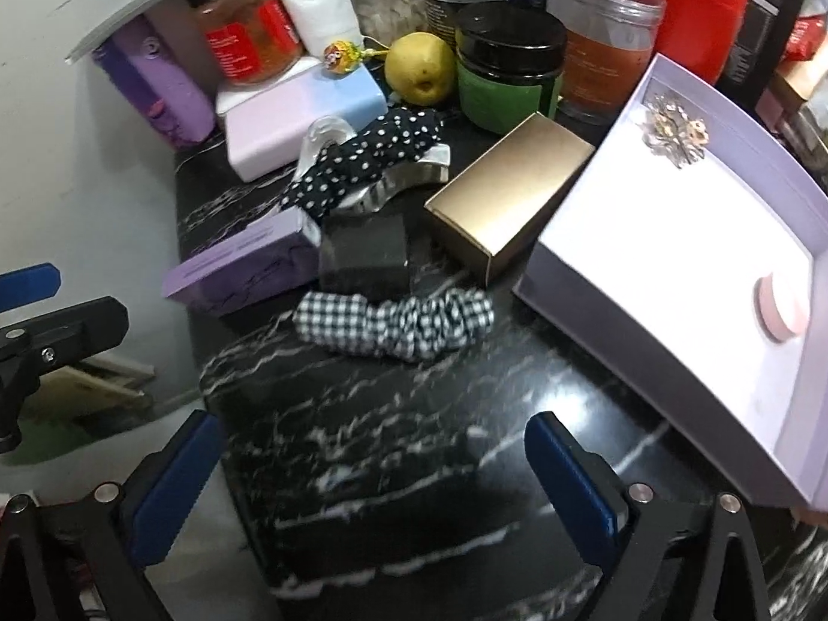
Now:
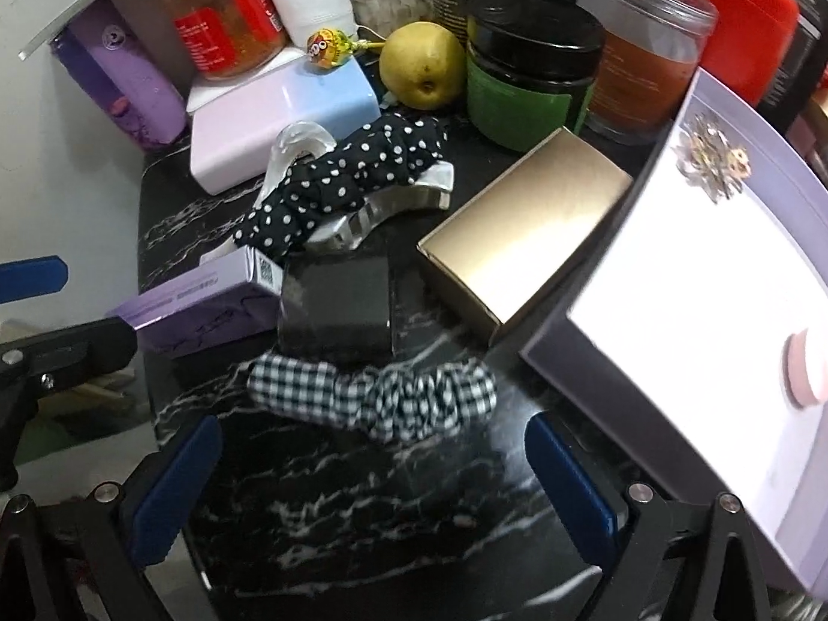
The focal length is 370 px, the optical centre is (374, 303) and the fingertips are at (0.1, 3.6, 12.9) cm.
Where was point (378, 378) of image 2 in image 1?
[400, 303]
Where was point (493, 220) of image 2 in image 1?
[482, 183]
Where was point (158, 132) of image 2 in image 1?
[190, 131]
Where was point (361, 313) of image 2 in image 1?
[384, 257]
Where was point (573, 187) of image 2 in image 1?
[544, 156]
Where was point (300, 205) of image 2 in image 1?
[334, 177]
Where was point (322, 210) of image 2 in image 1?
[350, 181]
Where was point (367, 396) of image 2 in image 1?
[392, 317]
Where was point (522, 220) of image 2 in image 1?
[505, 182]
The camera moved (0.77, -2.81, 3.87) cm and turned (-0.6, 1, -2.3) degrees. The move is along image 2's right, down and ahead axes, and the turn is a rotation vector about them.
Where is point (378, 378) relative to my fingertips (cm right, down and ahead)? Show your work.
Same point in image 1: (400, 303)
Lens distortion: small
With the camera's turn undone = (400, 303) rotated by (0.6, -1, 2.3) degrees = (394, 300)
Disparity in y = 300 - 378 = -78 px
Pixels from centre = 300 - 303 = -3 px
Depth = (focal length × move down - pixels from centre × move ahead) / disparity = (370 × (-2.81) - (-3) × 3.87) / (-78) = (-1039.7 - (-11.61)) / (-78) = -1028.09 / (-78) = 13.2 cm
Right of the camera = (x - centre x) × depth / focal length = (378 - 374) × 13.2 / 370 = 0.1 cm
Down from the camera = (y - centre y) × depth / focal length = (378 - 303) × 13.2 / 370 = 2.7 cm
Offset = (right, down, depth) - fingertips = (0.1, 2.7, 13.2) - (0.1, 3.6, 12.9) = (0.0, -0.9, 0.3) cm
If I closed now, would that point be between the fingertips? maybe
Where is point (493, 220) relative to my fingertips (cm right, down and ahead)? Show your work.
Same point in image 1: (482, 183)
Lens distortion: too large to triangulate
Depth ≈ 13.6 cm
Right of the camera ≈ 4.6 cm
Down from the camera ≈ -3.2 cm
Offset = (right, down, depth) - fingertips = (4.6, -3.2, 13.6) - (0.1, 3.6, 12.9) = (4.5, -6.8, 0.7) cm
If I closed now, would that point be between the fingertips? no
